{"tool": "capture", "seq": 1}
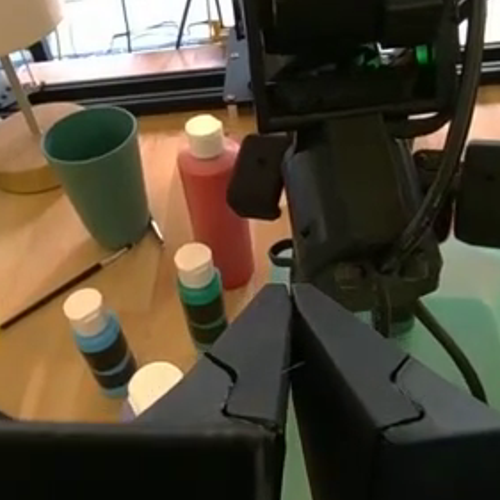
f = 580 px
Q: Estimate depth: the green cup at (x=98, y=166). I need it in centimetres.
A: 49
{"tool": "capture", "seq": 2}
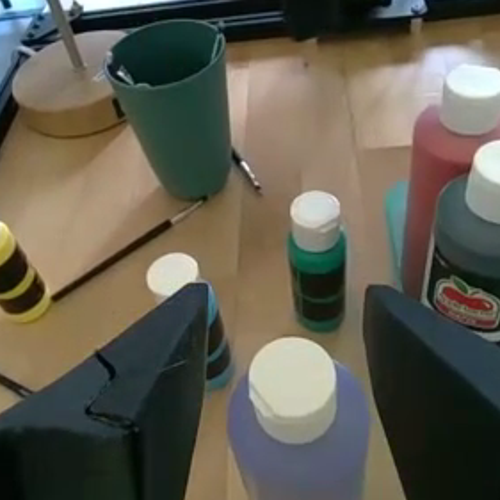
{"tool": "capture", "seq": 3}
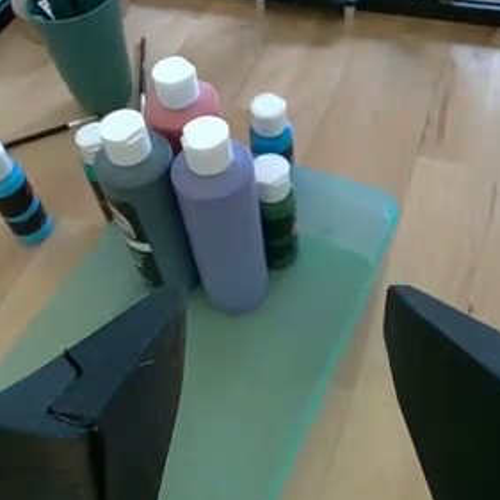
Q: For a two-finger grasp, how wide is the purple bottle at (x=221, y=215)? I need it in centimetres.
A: 5
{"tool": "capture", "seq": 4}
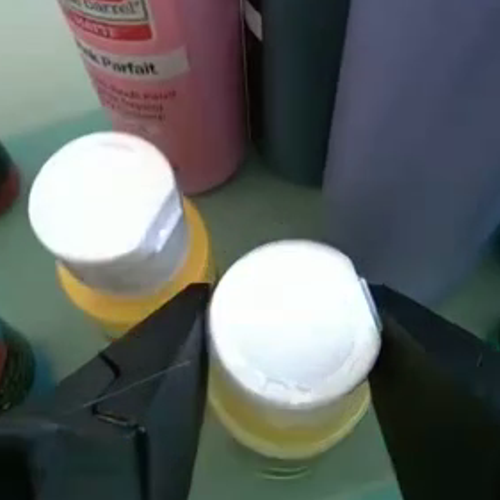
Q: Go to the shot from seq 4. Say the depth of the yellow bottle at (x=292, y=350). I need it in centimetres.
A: 9
